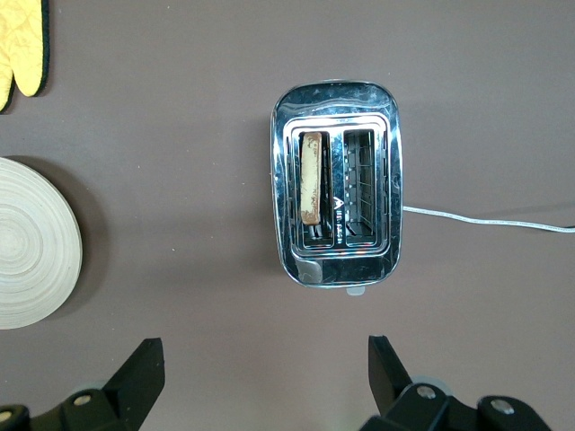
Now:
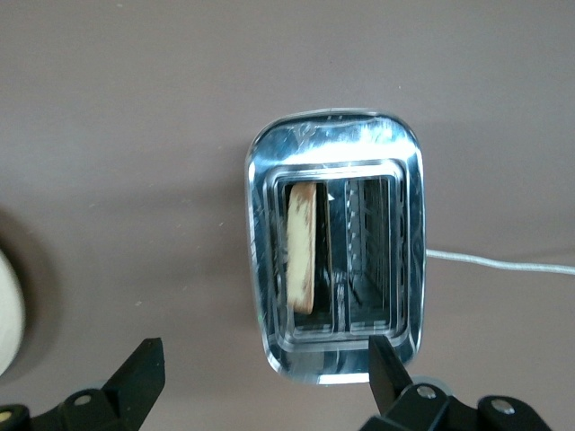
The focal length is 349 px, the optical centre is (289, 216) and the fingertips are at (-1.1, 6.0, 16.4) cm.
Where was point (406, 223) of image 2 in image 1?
[387, 164]
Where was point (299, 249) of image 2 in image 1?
[309, 172]
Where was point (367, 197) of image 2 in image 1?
[361, 157]
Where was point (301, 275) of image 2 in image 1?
[310, 192]
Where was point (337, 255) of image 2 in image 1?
[336, 186]
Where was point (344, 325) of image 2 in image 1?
[342, 241]
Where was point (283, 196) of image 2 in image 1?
[297, 142]
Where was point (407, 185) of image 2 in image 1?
[388, 134]
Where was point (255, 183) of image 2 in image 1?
[278, 131]
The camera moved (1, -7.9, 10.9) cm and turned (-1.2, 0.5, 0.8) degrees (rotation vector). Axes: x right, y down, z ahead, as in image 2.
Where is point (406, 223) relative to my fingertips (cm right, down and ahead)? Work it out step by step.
Same point in image 1: (387, 164)
Lens distortion: small
With the camera's turn undone = (387, 164) rotated by (1.2, -0.5, -0.8) degrees = (383, 155)
Parallax in y = 155 − 223 = -68 px
Pixels from centre = 155 − 216 = -61 px
Depth = (focal length × move down − pixels from centre × move ahead) ÷ parallax = (349 × (-7.9) − (-61) × 10.9) ÷ (-68) = (-2757.1 − (-664.9)) ÷ (-68) = -2092.2 ÷ (-68) = 30.8 cm
Right of the camera = (x − centre x) × depth ÷ focal length = (406 − 289) × 30.8 ÷ 349 = 10.3 cm
Down from the camera = (y − centre y) × depth ÷ focal length = (223 − 216) × 30.8 ÷ 349 = 0.6 cm
From the fingertips = (right, down, depth) − fingertips = (10.3, 0.6, 30.8) − (-1.1, 6.0, 16.4) = (11.4, -5.4, 14.4) cm
Between the fingers? no
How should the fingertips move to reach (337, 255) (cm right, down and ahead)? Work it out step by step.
Same point in image 1: (336, 186)
Lens distortion: small
With the camera's turn undone = (336, 186) rotated by (1.2, -0.5, -0.8) degrees = (333, 178)
Parallax in y = 178 − 255 = -77 px
Pixels from centre = 178 − 216 = -38 px
Depth = (focal length × move down − pixels from centre × move ahead) ÷ parallax = (349 × (-7.9) − (-38) × 10.9) ÷ (-77) = (-2757.1 − (-414.2)) ÷ (-77) = -2342.9 ÷ (-77) = 30.4 cm
Right of the camera = (x − centre x) × depth ÷ focal length = (337 − 289) × 30.4 ÷ 349 = 4.2 cm
Down from the camera = (y − centre y) × depth ÷ focal length = (255 − 216) × 30.4 ÷ 349 = 3.4 cm
From the fingertips = (right, down, depth) − fingertips = (4.2, 3.4, 30.4) − (-1.1, 6.0, 16.4) = (5.3, -2.6, 14.0) cm
Between the fingers? no
